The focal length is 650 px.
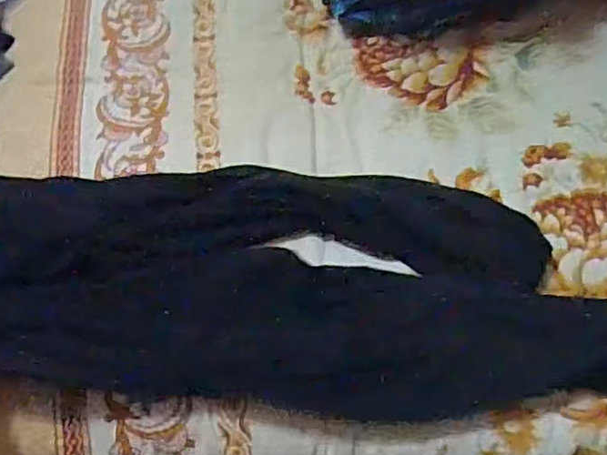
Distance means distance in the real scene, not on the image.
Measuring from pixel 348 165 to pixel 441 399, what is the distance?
0.773 feet

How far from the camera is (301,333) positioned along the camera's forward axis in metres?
0.57

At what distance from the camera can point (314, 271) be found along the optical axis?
1.913 feet

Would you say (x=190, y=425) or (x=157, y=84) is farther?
(x=157, y=84)

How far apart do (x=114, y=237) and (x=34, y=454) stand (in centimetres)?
19.0

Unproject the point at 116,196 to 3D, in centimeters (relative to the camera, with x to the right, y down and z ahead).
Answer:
(-16.7, -2.8, 57.2)

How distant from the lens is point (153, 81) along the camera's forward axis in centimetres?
67.8

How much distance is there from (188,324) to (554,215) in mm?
348

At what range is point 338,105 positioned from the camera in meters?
0.68

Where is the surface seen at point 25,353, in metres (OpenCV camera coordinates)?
(-0.232, 0.105, 0.534)

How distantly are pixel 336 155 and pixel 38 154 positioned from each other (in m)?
0.29

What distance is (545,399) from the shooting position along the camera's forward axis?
543mm

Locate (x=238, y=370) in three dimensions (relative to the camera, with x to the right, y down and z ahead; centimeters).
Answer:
(-5.6, 12.2, 55.5)

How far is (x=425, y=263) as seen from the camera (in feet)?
1.93

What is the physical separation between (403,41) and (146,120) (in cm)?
29.1

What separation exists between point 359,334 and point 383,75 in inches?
10.99

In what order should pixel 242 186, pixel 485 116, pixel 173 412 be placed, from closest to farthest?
pixel 173 412, pixel 242 186, pixel 485 116

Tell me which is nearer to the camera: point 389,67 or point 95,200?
point 95,200

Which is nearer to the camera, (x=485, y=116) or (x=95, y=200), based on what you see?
(x=95, y=200)

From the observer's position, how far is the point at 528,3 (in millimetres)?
685

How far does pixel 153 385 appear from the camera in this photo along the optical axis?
54.7cm

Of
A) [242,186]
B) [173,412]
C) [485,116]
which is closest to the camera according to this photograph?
[173,412]

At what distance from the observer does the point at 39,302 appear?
54.3cm
